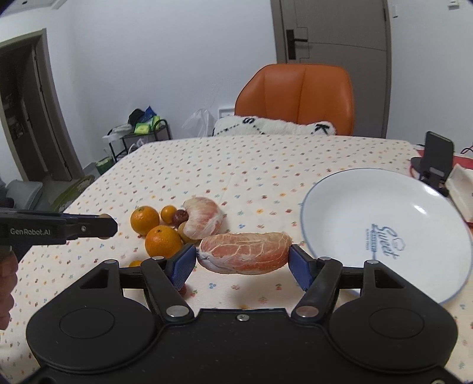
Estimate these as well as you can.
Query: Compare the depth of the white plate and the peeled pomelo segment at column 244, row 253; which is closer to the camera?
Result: peeled pomelo segment
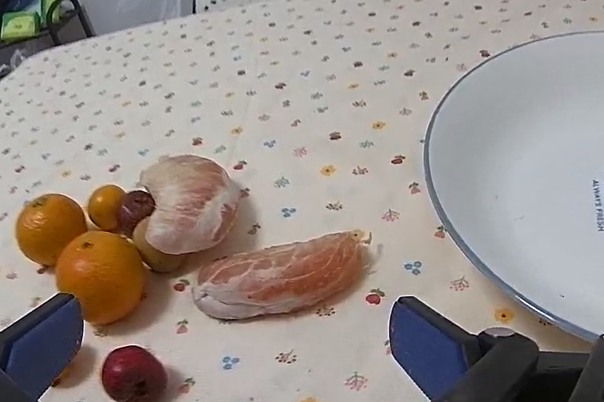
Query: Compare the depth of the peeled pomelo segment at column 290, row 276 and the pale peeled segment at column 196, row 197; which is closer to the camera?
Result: peeled pomelo segment
